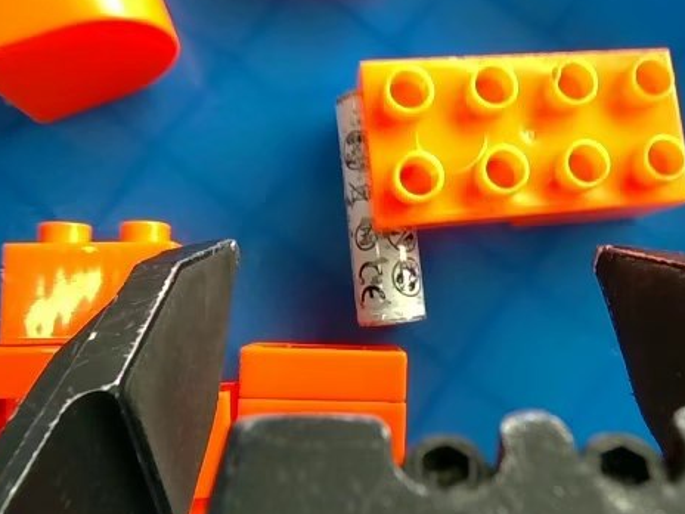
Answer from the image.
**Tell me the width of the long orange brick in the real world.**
approx. 3 centimeters

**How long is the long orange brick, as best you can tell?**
approx. 6 centimeters

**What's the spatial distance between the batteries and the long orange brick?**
approx. 3 centimeters

